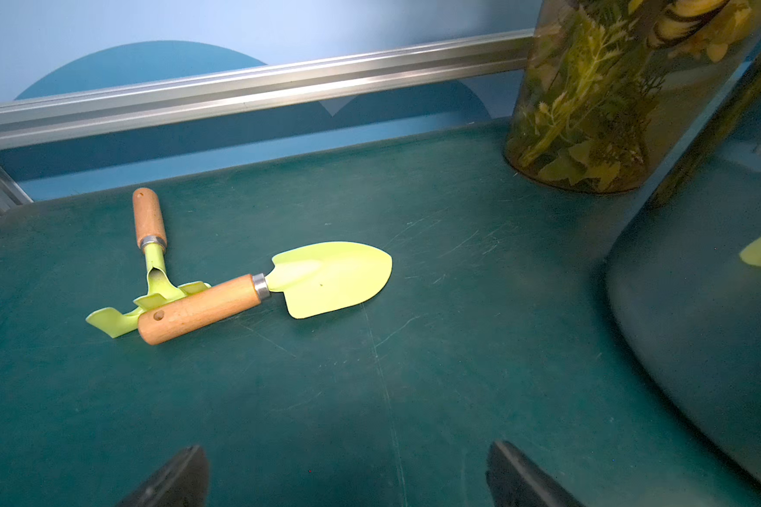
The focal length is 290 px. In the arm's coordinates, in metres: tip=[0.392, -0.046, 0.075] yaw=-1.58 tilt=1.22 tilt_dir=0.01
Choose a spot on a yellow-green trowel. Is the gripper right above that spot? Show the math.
Yellow-green trowel: pixel (108, 319)
Where the gripper would land: (357, 481)
Offset right in the image ≈ -0.165 m
Offset up in the image ≈ 0.083 m
Image right, in the arm's axes = (cos(yaw), sin(yaw)) = (cos(-1.58), sin(-1.58)) = (-0.009, -1.000)
Image up, in the arm's axes = (-sin(yaw), cos(yaw)) = (1.000, -0.009)
Move = offset right · image right + offset up · image up = -0.165 · (-0.009, -1.000) + 0.083 · (1.000, -0.009) = (0.084, 0.164) m
New position = tip + move = (0.392, -0.046) + (0.084, 0.164) = (0.476, 0.118) m
Length of the move = √(0.084² + 0.164²) = 0.184 m
Lined up (within 0.02 m)? 0.184 ≥ 0.02, so no
